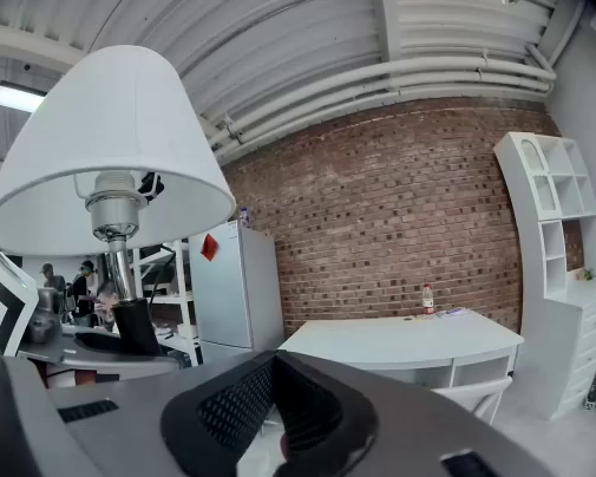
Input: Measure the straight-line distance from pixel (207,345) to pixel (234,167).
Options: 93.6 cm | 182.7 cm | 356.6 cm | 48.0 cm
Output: 182.7 cm
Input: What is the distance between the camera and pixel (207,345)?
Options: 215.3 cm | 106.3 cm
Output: 106.3 cm
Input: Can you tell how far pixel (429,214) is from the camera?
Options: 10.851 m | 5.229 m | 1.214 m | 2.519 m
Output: 1.214 m
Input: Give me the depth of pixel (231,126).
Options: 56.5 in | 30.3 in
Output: 56.5 in
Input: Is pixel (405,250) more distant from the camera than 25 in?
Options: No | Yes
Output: Yes
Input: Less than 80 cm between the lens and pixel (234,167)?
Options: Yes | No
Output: No
